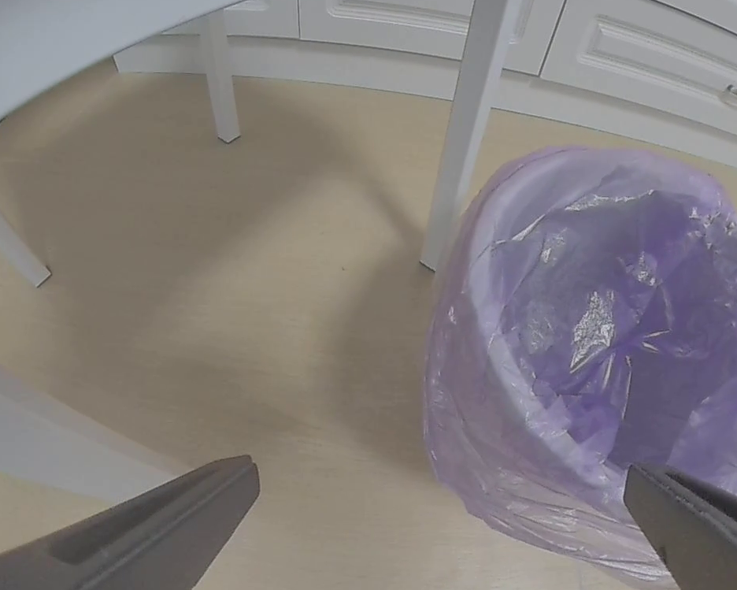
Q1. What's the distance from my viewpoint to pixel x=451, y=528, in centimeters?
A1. Depth: 33.2cm.

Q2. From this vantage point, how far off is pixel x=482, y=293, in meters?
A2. Its depth is about 0.178m.

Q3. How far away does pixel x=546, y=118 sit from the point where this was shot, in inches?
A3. Pixel x=546, y=118 sits about 25.7in away.

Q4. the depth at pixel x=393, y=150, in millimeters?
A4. The depth is 588mm.

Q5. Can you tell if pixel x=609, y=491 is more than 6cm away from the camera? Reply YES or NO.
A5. YES

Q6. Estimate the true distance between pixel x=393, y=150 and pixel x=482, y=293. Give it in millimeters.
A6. Best guess: 464mm.

